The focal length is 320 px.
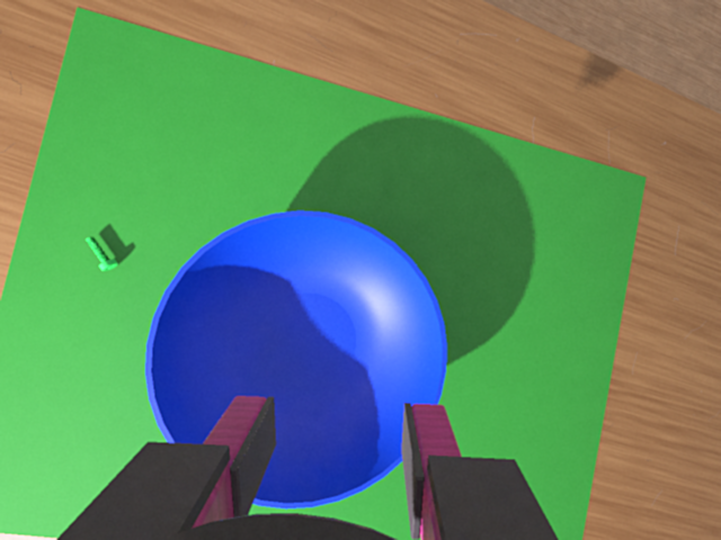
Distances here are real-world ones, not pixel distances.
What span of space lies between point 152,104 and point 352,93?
14.2 centimetres

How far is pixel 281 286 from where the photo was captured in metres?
0.23

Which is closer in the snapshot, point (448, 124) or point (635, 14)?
point (448, 124)

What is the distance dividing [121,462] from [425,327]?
0.745ft

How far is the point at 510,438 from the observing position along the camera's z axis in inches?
10.16

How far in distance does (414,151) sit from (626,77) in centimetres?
20.9

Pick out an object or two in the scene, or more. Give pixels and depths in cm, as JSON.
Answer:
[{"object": "bowl", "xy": [302, 347], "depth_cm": 23.1}, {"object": "bolt", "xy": [101, 254], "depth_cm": 21.0}]

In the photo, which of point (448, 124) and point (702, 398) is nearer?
point (448, 124)

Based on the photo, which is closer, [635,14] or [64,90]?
[64,90]

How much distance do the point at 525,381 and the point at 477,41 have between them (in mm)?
283

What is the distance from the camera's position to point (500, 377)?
10.14 inches

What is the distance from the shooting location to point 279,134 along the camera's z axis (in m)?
0.23

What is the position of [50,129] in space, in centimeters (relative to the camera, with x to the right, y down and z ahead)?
(-20.9, -9.4, 21.3)

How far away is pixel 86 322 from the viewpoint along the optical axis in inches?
8.45

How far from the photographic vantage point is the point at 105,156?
0.713 feet

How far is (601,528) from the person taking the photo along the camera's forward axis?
270 mm

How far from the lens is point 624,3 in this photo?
3.636 feet

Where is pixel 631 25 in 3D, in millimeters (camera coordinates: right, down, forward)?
(951, -860, 1111)
